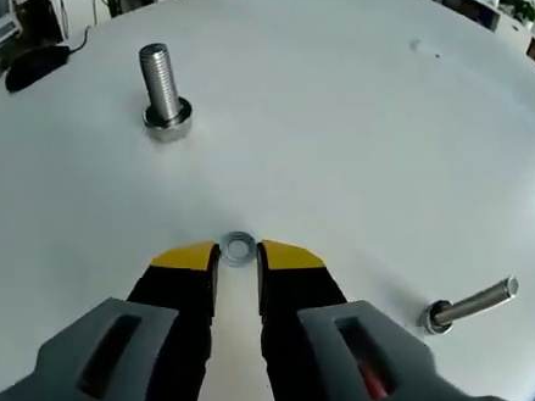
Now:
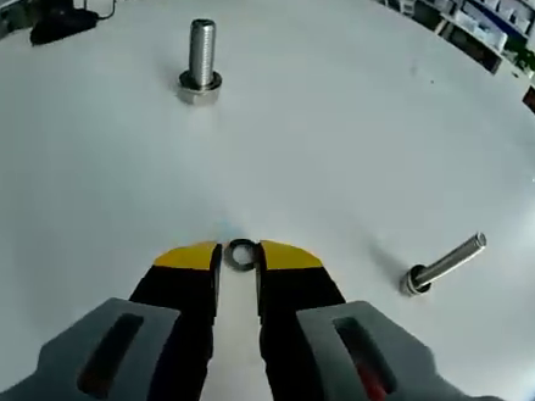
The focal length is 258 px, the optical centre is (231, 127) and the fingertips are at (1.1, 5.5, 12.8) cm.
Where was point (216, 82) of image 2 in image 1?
[186, 109]
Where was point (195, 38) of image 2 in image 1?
[148, 68]
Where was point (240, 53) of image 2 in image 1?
[219, 62]
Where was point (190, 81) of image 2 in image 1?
[155, 117]
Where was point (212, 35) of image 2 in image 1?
[167, 62]
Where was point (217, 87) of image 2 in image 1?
[188, 115]
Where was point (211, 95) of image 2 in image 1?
[183, 127]
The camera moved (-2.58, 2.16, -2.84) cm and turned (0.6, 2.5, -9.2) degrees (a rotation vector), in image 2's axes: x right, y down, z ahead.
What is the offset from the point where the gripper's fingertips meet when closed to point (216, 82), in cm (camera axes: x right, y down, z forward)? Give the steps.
In image 1: (186, 109)
Lens distortion: small
With the camera's turn undone = (186, 109) rotated by (-0.6, -2.5, 9.2) degrees = (178, 104)
Shift in x = 178 - 216 = -38 px
Pixels from centre = 178 - 231 = -53 px
Depth = (focal length × move right - pixels from centre × move ahead) / shift = (258 × (-2.58) - (-53) × (-2.84)) / (-38) = (-665.64 - 150.52) / (-38) = -816.16 / (-38) = 21.5 cm
Right of the camera = (x - centre x) × depth / focal length = (216 - 231) × 21.5 / 258 = -1.2 cm
Down from the camera = (y - centre y) × depth / focal length = (82 - 127) × 21.5 / 258 = -3.8 cm
Offset = (right, down, depth) - fingertips = (-1.2, -3.8, 21.5) - (1.1, 5.5, 12.8) = (-2.3, -9.3, 8.7) cm
Between the fingers? no
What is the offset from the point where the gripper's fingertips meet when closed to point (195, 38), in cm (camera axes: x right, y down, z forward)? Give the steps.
In image 1: (148, 68)
Lens distortion: small
With the camera's turn undone = (148, 68) rotated by (-0.6, -2.5, 9.2) degrees = (146, 56)
Shift in x = 146 - 195 = -49 px
Pixels from centre = 146 - 231 = -85 px
Depth = (focal length × move right - pixels from centre × move ahead) / shift = (258 × (-2.58) - (-85) × (-2.84)) / (-49) = (-665.64 - 241.4) / (-49) = -907.04 / (-49) = 18.5 cm
Right of the camera ≈ -2.7 cm
Down from the camera ≈ -6.7 cm
Offset = (right, down, depth) - fingertips = (-2.7, -6.7, 18.5) - (1.1, 5.5, 12.8) = (-3.8, -12.2, 5.7) cm
Between the fingers? no
